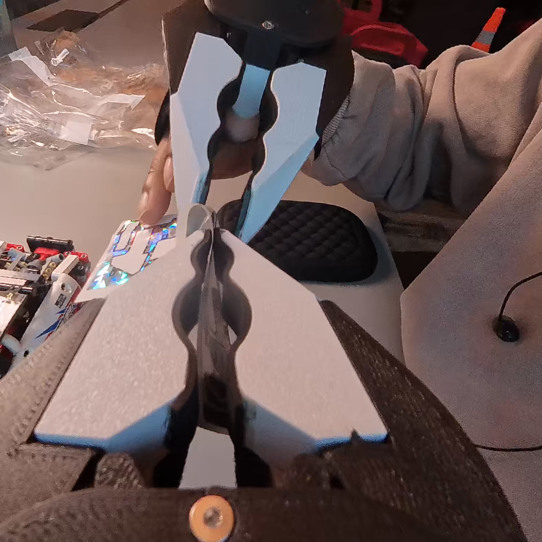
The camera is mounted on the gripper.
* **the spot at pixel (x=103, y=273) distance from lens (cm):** 19.0
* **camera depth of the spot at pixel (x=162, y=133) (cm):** 19.1
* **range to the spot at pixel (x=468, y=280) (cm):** 30.6
